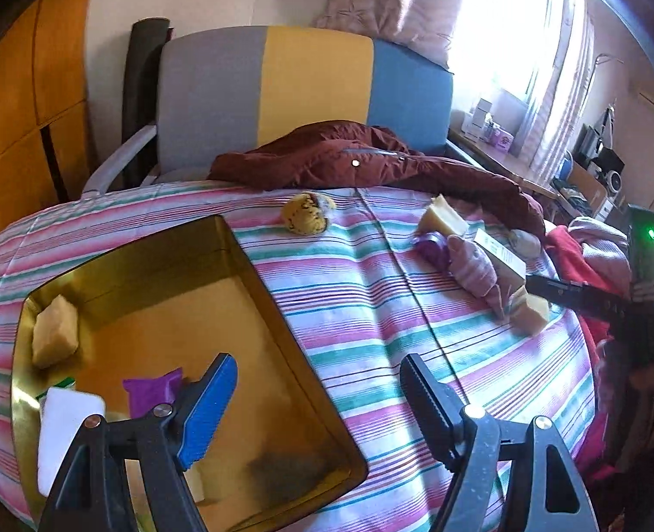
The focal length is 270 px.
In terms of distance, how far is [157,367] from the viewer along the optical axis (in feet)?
0.624

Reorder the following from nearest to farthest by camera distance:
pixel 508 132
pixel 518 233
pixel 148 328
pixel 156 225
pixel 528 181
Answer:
pixel 148 328
pixel 156 225
pixel 518 233
pixel 528 181
pixel 508 132

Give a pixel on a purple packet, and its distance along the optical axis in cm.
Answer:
(151, 390), 15.0 cm

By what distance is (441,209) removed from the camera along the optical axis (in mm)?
373

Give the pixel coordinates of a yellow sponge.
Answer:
(55, 331)

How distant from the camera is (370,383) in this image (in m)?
0.215

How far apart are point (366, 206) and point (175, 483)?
412 millimetres

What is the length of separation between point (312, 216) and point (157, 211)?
0.793 feet

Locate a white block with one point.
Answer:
[67, 431]

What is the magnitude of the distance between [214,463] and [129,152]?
79.6 cm

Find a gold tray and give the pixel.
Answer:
[227,306]

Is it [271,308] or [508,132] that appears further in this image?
[508,132]

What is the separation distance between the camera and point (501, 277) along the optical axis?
0.312 m

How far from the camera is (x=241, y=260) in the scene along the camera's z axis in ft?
0.793

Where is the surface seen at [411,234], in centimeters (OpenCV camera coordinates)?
(12.7, -4.8, 38.4)

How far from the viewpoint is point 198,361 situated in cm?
20.3

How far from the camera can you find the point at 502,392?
0.219 metres

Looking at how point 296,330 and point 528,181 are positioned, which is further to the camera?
point 528,181

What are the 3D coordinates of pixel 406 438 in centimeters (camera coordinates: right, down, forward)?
(6.9, 14.4, 18.3)

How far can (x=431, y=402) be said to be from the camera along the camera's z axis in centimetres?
8.0

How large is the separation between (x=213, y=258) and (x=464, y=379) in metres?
0.302
